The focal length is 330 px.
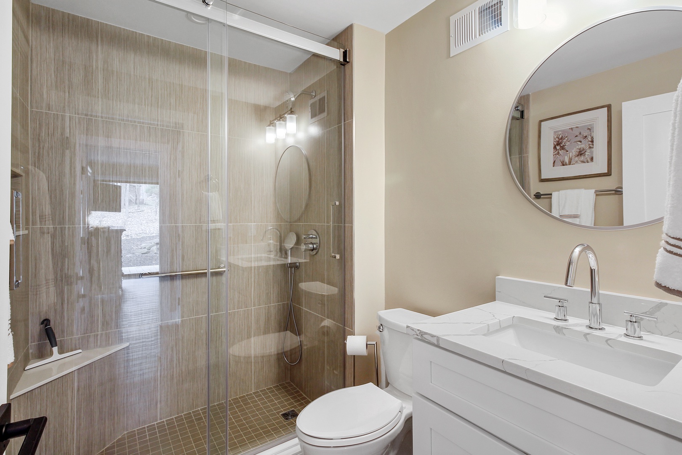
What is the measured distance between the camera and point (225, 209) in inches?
63.8

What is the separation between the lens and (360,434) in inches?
50.1

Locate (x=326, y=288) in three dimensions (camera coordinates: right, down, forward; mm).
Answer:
(-92, 374, 2010)

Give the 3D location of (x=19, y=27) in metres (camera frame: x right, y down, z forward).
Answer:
(-1.17, -0.73, 1.19)

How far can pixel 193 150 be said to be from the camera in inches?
60.8

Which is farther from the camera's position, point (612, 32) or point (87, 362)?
point (87, 362)

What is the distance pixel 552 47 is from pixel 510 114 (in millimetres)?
277

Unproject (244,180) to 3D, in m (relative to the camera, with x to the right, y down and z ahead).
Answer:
(-0.50, -0.24, 1.69)

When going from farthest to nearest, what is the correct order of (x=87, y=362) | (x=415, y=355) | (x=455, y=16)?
1. (x=455, y=16)
2. (x=87, y=362)
3. (x=415, y=355)

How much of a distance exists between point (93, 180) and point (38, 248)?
13.0 inches

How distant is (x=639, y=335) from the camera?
1009 millimetres

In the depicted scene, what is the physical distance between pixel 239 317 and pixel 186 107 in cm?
106

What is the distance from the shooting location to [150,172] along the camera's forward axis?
148 cm

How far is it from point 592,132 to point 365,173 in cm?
117

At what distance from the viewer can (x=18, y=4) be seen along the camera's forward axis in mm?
1188

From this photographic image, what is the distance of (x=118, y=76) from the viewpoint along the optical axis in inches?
54.9

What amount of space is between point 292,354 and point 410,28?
6.66ft

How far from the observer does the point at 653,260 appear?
107cm

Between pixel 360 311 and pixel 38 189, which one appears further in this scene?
pixel 360 311

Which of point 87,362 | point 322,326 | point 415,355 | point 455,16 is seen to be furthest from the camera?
point 322,326

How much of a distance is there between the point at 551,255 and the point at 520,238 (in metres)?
0.14

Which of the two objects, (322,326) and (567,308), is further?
(322,326)

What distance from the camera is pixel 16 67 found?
116cm
